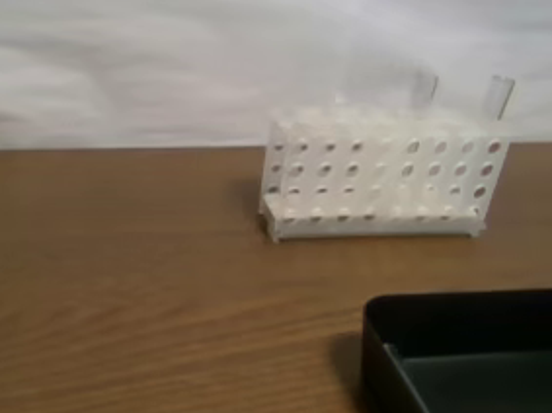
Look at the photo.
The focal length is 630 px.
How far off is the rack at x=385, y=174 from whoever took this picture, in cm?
Roughly 51.0 centimetres.
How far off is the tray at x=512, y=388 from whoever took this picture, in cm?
Roughly 39.0 centimetres.
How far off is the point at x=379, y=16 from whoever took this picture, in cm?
Roughly 64.4 centimetres.
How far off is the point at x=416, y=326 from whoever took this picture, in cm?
Roughly 38.8 centimetres.
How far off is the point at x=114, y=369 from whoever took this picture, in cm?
Roughly 35.2 centimetres.
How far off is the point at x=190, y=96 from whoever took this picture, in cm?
Roughly 62.3 centimetres.
